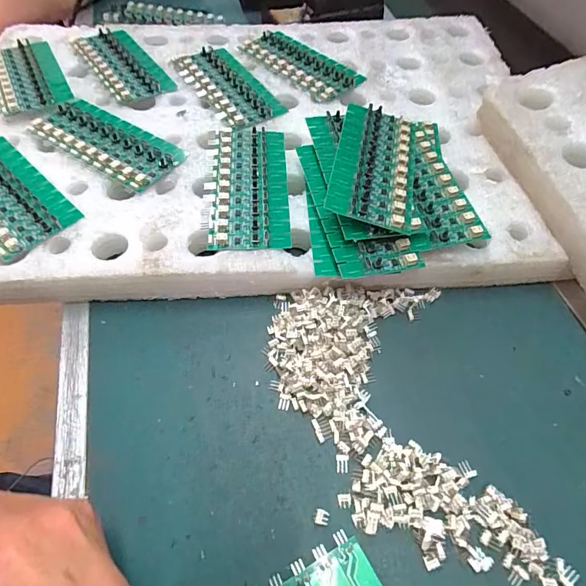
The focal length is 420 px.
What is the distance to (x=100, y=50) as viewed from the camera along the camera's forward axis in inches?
17.88

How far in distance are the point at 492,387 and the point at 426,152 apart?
197 mm

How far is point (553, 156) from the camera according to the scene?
1.048 feet

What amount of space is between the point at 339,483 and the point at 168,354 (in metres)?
0.147

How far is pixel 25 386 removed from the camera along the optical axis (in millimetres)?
1022

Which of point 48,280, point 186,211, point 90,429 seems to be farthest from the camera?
point 186,211

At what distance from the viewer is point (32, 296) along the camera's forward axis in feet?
1.014

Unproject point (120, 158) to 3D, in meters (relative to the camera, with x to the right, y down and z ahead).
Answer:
(-0.149, -0.115, 0.357)

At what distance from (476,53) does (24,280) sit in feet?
1.643

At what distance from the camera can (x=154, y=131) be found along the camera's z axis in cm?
38.6

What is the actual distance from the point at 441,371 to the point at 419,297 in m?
0.059

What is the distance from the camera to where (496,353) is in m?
0.308

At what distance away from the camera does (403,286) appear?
0.326 meters

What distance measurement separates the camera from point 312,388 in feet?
0.924

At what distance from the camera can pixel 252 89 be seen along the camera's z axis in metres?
0.417

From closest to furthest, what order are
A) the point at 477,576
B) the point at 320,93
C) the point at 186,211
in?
the point at 477,576, the point at 186,211, the point at 320,93

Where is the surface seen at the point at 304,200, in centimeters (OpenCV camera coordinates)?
(0.9, -7.6, 34.2)

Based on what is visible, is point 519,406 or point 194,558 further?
point 519,406

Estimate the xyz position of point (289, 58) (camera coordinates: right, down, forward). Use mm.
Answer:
(-3, -256, 454)

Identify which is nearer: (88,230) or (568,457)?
(568,457)

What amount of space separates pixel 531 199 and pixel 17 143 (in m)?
0.448

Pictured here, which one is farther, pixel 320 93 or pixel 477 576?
pixel 320 93

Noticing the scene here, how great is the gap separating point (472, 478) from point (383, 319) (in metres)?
0.120
